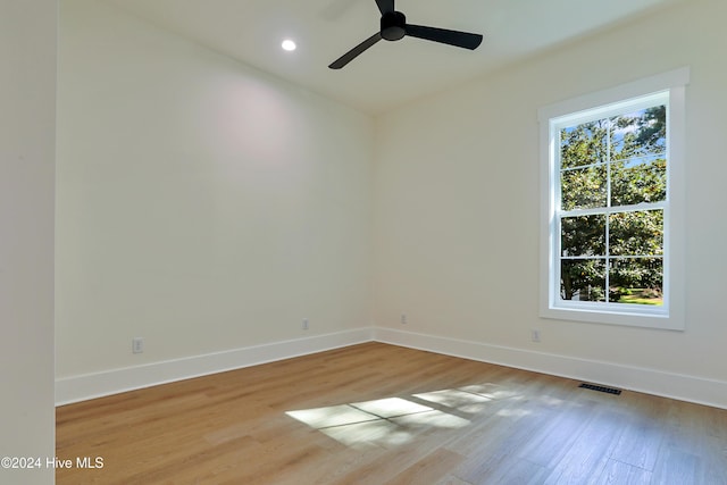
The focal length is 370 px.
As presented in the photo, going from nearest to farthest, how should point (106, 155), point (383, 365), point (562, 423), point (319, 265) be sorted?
1. point (562, 423)
2. point (106, 155)
3. point (383, 365)
4. point (319, 265)

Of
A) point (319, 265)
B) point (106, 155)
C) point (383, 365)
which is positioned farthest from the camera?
point (319, 265)

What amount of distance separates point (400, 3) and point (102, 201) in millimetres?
2741

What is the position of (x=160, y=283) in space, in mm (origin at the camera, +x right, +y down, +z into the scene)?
(-1722, 347, 3145)

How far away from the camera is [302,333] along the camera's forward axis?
4164 millimetres

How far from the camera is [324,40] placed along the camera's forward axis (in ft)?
10.9

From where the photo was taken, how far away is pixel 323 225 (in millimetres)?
4441

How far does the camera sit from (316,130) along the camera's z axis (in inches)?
173

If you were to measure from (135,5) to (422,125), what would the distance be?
3037 millimetres

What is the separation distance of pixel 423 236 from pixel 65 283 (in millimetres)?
3442

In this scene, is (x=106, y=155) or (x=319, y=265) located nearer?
(x=106, y=155)

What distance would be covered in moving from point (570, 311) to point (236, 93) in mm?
3781

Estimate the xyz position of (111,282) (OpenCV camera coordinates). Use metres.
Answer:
(-1.96, 0.31, 2.88)

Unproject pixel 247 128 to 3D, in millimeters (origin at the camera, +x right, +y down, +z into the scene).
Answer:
(-1174, -1145, 3732)

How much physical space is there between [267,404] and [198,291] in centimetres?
131

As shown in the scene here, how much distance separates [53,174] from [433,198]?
3.76 m

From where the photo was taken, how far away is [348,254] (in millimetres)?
4734

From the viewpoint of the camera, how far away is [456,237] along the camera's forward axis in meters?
4.21

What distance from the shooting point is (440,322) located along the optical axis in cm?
428

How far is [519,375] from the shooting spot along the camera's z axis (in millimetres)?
3377

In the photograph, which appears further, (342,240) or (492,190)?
(342,240)

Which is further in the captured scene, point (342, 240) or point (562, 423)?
point (342, 240)

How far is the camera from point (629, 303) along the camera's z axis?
3.16m
